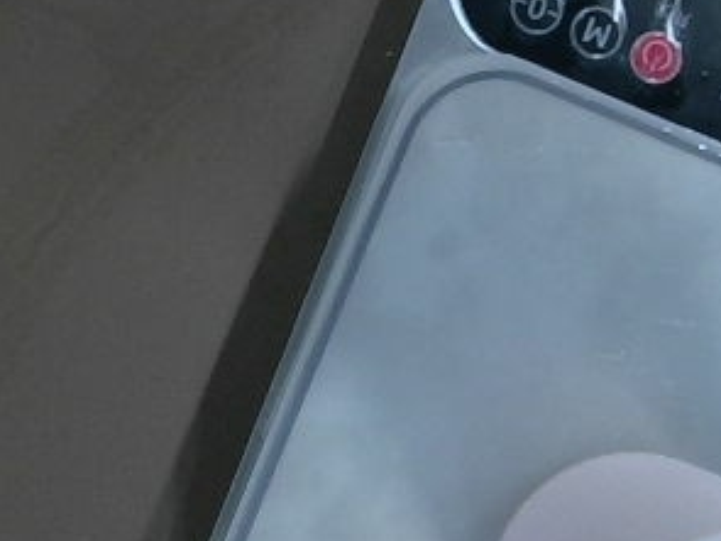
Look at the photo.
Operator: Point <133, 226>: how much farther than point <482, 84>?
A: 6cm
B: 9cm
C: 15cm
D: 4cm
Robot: D
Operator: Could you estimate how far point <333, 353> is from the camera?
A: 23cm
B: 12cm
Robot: A
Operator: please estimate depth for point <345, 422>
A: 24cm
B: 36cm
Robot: A
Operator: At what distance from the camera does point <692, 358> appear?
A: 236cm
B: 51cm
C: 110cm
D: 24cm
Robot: D
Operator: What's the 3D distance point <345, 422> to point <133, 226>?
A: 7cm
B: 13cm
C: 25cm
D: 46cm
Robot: A
